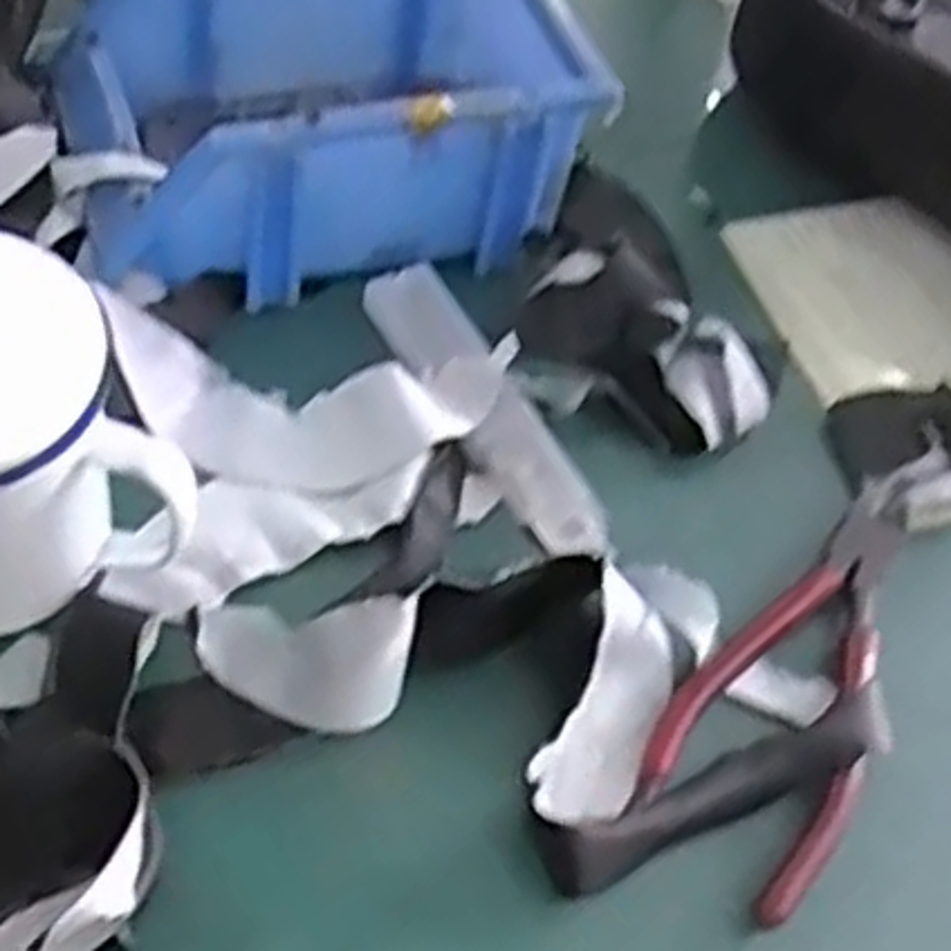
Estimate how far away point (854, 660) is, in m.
0.41
